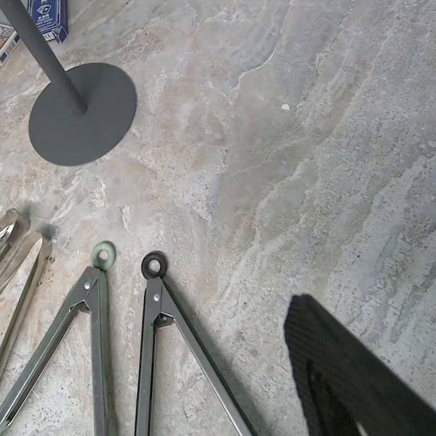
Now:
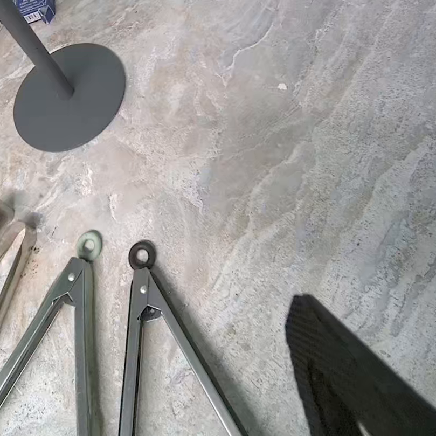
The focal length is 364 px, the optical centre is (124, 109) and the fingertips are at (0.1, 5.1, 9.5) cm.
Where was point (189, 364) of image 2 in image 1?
[201, 368]
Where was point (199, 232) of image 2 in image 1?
[208, 244]
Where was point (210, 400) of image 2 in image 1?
[222, 402]
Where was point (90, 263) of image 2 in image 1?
[104, 272]
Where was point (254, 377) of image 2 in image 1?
[262, 381]
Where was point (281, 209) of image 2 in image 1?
[286, 222]
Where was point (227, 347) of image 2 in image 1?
[236, 353]
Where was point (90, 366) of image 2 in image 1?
[106, 371]
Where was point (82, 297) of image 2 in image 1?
[97, 305]
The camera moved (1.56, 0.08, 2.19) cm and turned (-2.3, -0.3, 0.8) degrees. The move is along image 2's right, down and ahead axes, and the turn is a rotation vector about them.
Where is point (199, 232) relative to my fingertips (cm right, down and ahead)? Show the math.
In image 1: (208, 244)
Lens distortion: small
Corrected for the turn = (208, 244) rotated by (2.3, 0.3, -0.8) degrees = (211, 227)
Disparity in x = 211 - 199 = 12 px
Pixels from centre = 211 - 124 = 87 px
Depth = (focal length × move right - pixels from centre × move ahead) / disparity = (364 × 1.56 - 87 × 2.19) / 12 = (567.84 - 190.53) / 12 = 377.31 / 12 = 31.4 cm
Right of the camera ≈ 6.5 cm
Down from the camera ≈ 9.9 cm
Offset = (right, down, depth) - fingertips = (6.5, 9.9, 31.4) - (0.1, 5.1, 9.5) = (6.4, 4.8, 21.9) cm
If I closed now, would that point be between the fingertips? no
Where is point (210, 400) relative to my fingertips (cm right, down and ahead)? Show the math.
In image 1: (222, 402)
Lens distortion: small
Corrected for the turn = (222, 402) rotated by (2.3, 0.3, -0.8) degrees = (225, 378)
Disparity in y = 378 - 400 = -22 px
Pixels from centre = 378 - 109 = 269 px
Depth = (focal length × move down - pixels from centre × move ahead) / disparity = (364 × 0.08 - 269 × 2.19) / (-22) = (29.12 - 589.11) / (-22) = -559.99 / (-22) = 25.5 cm
Right of the camera ≈ 6.0 cm
Down from the camera ≈ 19.1 cm
Offset = (right, down, depth) - fingertips = (6.0, 19.1, 25.5) - (0.1, 5.1, 9.5) = (5.9, 14.0, 16.0) cm
If I closed now, would that point be between the fingertips? no
